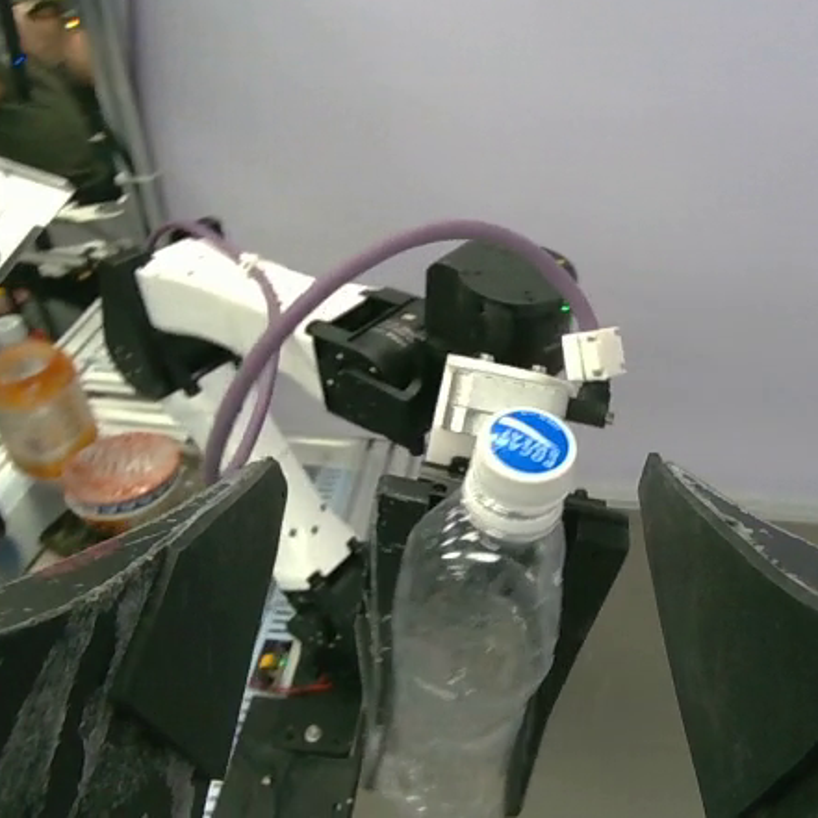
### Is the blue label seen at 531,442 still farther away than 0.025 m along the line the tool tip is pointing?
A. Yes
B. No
A

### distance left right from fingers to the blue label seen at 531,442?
Right 1.9 cm

